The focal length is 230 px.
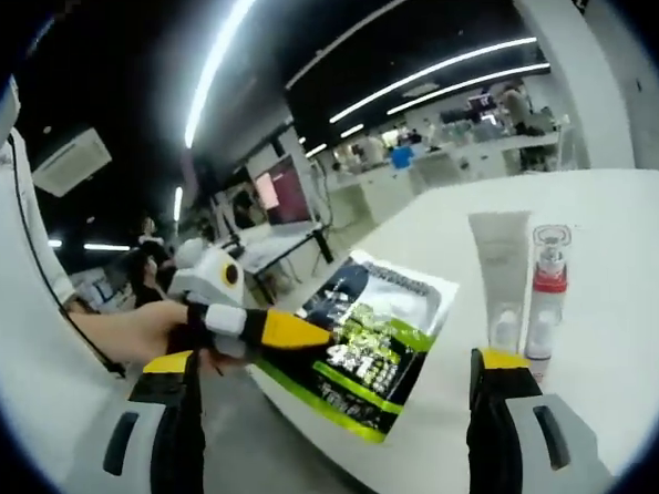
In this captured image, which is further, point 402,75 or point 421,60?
point 402,75

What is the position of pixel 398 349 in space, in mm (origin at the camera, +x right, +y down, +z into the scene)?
(49, 73, 151)

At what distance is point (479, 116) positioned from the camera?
3541mm

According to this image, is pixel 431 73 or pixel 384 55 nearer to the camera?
pixel 384 55

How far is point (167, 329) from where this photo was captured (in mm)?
185

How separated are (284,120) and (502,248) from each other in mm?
551

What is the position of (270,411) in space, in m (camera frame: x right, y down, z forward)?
(-0.093, 0.255, 0.291)

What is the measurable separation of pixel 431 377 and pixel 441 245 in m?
0.396

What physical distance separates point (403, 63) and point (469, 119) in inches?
69.77

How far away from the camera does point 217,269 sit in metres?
0.229

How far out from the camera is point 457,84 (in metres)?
3.467

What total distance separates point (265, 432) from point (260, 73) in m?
0.799

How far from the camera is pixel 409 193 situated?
8.539 feet

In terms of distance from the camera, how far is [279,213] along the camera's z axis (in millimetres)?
871

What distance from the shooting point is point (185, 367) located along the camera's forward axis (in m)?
0.080

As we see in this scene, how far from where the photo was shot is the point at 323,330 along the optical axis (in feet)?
0.543

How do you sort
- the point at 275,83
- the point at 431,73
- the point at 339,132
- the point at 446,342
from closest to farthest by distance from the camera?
the point at 446,342 < the point at 275,83 < the point at 431,73 < the point at 339,132
